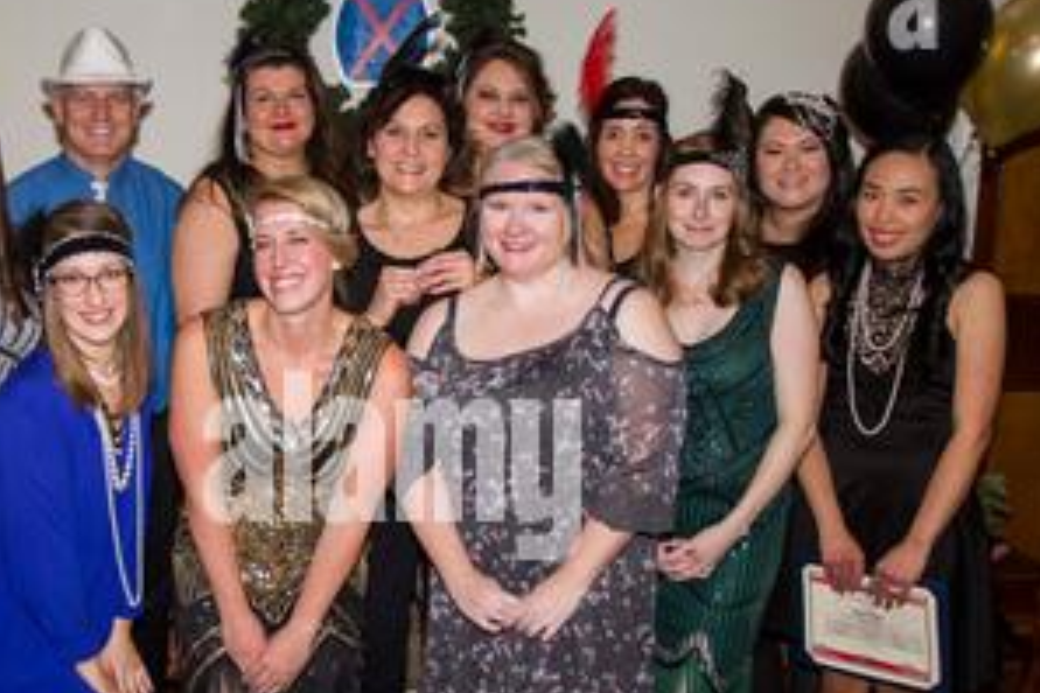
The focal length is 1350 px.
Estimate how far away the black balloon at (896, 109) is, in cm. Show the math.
Edges: (841, 68), (947, 132)
Physical size ~ 33.2 cm
Apparent size = sqrt((947 - 841)**2 + (132 - 68)**2) = 124 px
Distance from the camera = focal length * physical size / apparent size = 1350 * 33.2 / 124 = 361.5 cm
